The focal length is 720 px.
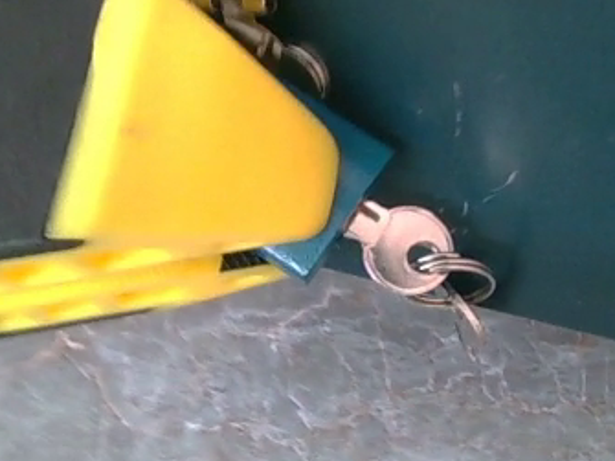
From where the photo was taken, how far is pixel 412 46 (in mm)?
99

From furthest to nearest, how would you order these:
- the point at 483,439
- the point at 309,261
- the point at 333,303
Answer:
1. the point at 333,303
2. the point at 483,439
3. the point at 309,261

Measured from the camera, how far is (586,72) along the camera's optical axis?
0.09 metres

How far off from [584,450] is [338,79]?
124mm

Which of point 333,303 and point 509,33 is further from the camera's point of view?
point 333,303

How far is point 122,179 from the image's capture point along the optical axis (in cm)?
8.4

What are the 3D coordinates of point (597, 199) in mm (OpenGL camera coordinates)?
(40, 4, -98)

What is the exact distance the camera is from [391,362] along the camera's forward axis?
20.8cm

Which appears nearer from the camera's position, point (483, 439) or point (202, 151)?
point (202, 151)

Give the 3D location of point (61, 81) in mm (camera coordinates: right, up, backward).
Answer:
(-28, 17, -85)

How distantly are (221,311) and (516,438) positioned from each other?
4.09 inches

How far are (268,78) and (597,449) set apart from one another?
13.5 centimetres

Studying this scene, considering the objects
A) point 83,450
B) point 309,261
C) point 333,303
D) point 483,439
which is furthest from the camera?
point 83,450

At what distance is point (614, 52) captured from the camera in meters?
0.09

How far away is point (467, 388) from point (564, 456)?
0.103 feet

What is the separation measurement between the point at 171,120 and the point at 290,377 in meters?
0.14

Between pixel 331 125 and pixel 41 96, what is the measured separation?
41 mm

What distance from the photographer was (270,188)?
0.10 metres

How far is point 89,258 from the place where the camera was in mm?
94

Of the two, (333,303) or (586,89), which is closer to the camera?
(586,89)

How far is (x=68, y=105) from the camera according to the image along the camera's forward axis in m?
0.08

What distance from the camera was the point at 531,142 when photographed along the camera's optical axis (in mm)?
97

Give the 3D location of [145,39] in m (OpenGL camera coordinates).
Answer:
(-0.019, 0.022, -0.087)
